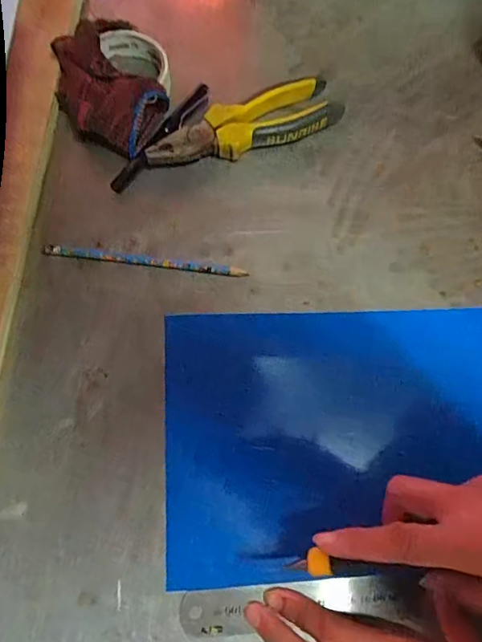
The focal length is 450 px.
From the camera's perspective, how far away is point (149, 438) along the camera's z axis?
0.342m

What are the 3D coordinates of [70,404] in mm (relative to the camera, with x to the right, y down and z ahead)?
(-128, 63, 339)

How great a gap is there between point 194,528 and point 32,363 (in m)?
0.172

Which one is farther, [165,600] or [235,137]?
[235,137]

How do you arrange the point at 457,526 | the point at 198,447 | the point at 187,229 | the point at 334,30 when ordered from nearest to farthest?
the point at 457,526 < the point at 198,447 < the point at 187,229 < the point at 334,30

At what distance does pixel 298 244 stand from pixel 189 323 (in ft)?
0.396

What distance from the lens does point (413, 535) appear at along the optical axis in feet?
0.855

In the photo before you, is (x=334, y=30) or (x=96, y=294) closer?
(x=96, y=294)

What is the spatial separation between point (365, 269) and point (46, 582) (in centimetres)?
34.2

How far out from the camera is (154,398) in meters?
0.353

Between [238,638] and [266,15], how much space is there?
0.578 m

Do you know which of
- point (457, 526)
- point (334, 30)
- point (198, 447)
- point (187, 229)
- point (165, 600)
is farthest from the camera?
point (334, 30)

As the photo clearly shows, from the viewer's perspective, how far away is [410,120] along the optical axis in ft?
1.520

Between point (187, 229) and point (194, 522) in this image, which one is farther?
point (187, 229)

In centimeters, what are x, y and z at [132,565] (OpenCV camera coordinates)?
(-7.5, 17.0, 31.4)

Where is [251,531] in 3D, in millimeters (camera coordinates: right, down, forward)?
(7, 154, 329)

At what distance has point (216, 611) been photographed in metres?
0.303

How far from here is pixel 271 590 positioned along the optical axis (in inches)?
12.09

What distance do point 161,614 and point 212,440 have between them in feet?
0.393

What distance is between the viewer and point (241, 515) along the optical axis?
0.334m

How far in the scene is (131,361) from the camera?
0.360 m

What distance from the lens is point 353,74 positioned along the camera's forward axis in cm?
47.5

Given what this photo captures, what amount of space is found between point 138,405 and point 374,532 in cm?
18.8
